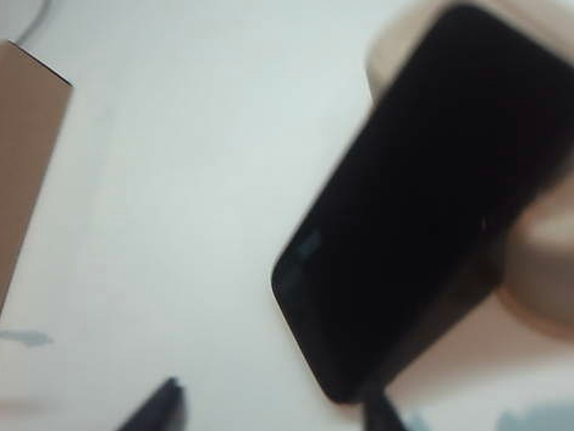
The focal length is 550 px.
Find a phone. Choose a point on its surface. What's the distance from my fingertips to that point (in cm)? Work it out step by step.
Where the fingertips would meet: at (276, 400), depth ≈ 9.6 cm
Phone: at (387, 261), depth ≈ 22.1 cm
Forward = object depth − fingertip depth = 22.1 − 9.6 = 12.5 cm
Right of the fingertips ≈ 3.3 cm
Down from the fingertips ≈ -0.6 cm
Distance = √(forward² + right² + down²) = √(12.5² + 3.3² + (-0.6)²) = 12.9 cm
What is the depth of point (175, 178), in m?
0.372
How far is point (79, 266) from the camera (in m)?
0.369
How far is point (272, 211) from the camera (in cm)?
31.9
